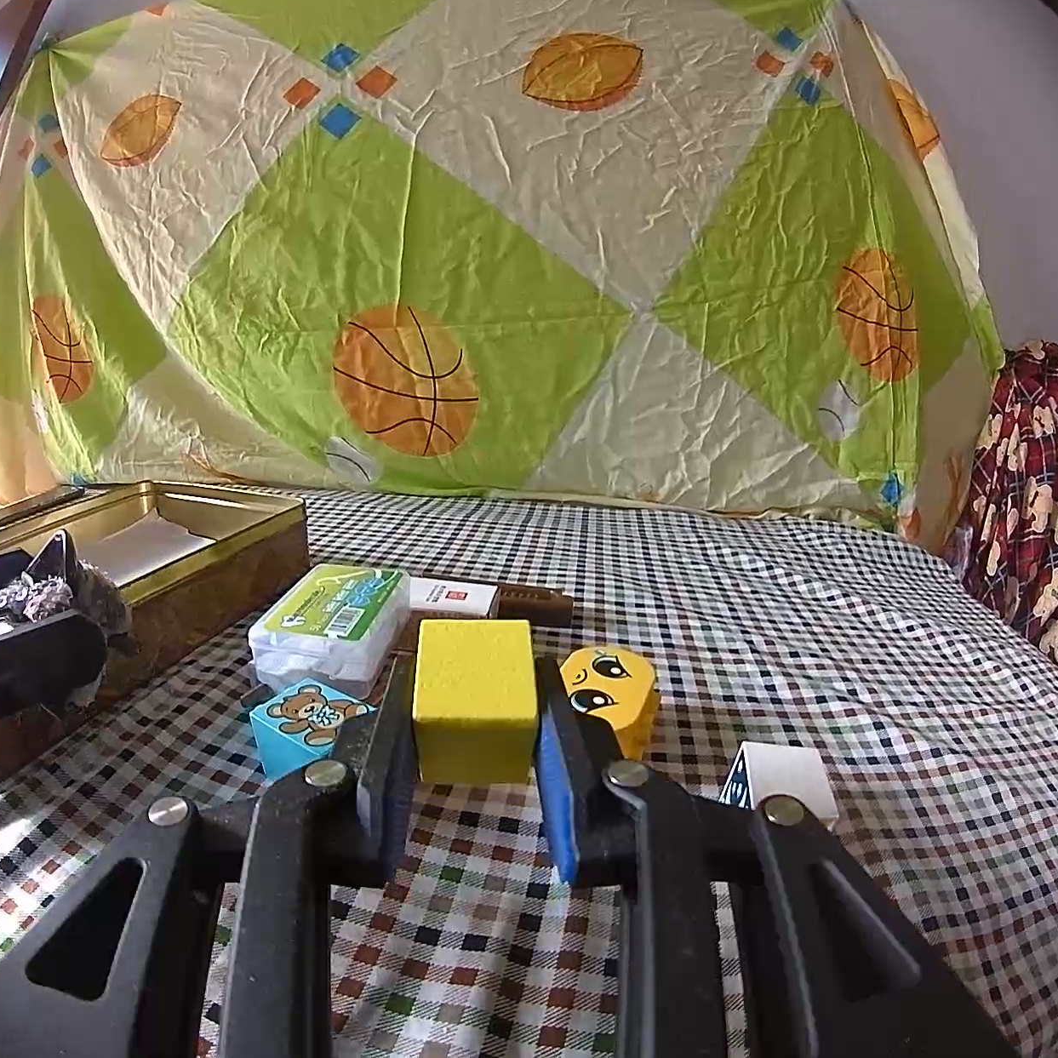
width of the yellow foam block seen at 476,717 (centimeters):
2.4
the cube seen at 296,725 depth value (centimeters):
16.2
